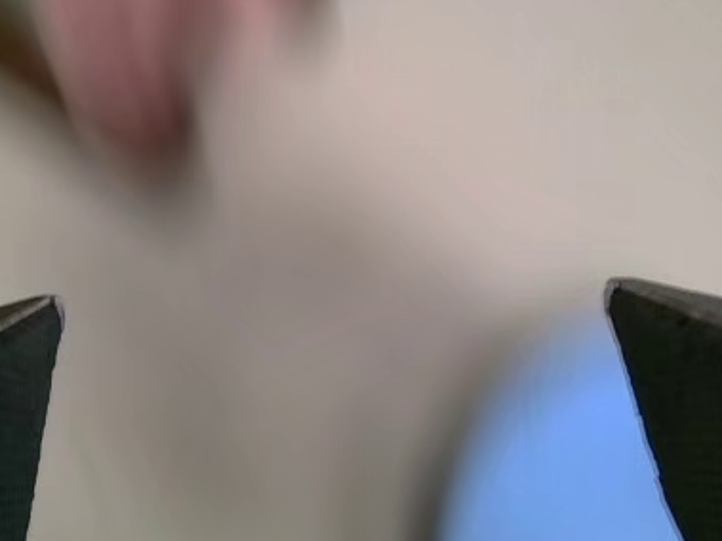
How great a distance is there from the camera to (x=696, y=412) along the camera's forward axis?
8.6 centimetres

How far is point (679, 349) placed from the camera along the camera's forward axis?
89mm

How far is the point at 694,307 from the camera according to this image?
3.47 inches

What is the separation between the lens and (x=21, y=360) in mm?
82

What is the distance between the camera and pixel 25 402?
0.08 m
